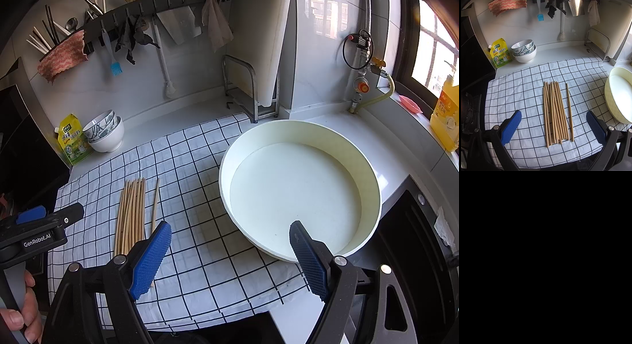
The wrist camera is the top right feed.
The range from the camera to the spot at pixel (566,118) is 265 millimeters.
Looking at the spot at pixel (539,43) and the stray chopstick located at (569,111), the camera sits closer to the stray chopstick located at (569,111).
The camera is separated from the spot at pixel (542,63) by 435 millimeters.
In this image, the depth of the spot at pixel (618,120) is roughly 200 millimeters.
The range from the camera to the spot at pixel (525,45) is 334 millimeters.
The camera is separated from the spot at pixel (556,128) by 243 millimeters.
